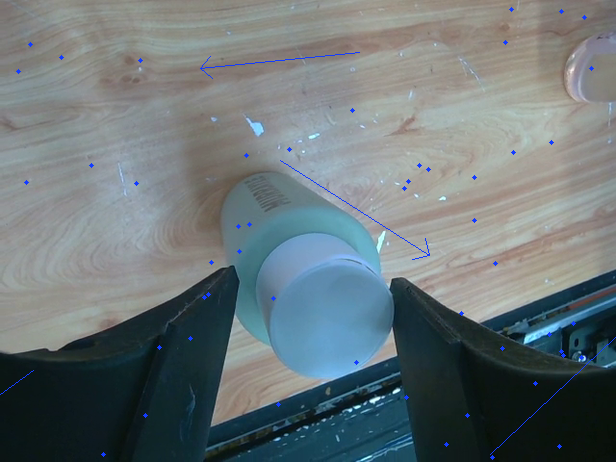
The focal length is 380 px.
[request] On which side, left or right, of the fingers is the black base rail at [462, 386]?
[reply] Compared with the jaws, the black base rail at [462, 386] is off to the right.
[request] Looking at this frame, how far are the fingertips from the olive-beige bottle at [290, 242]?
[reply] Measured from the fingertips, the olive-beige bottle at [290, 242] is 1.8cm away.
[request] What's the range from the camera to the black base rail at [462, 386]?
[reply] Relative to the camera, the black base rail at [462, 386] sits at a depth of 7.4cm.
